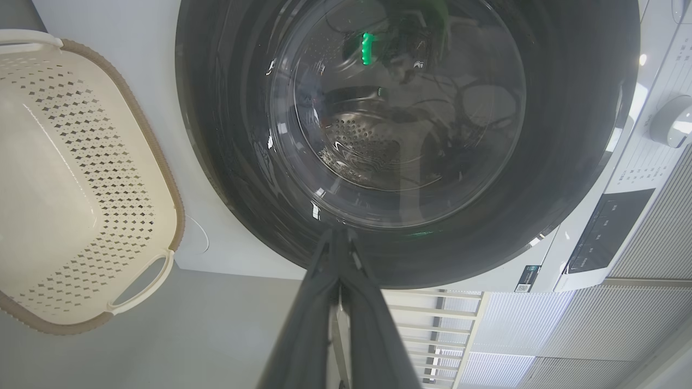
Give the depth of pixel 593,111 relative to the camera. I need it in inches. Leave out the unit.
9.3

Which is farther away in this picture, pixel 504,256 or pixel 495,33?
pixel 504,256

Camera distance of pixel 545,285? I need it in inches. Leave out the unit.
16.3

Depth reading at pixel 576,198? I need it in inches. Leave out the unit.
10.6

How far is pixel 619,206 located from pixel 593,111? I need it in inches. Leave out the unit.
6.8

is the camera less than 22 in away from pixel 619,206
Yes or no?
Yes

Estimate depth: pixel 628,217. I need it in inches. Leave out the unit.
13.0

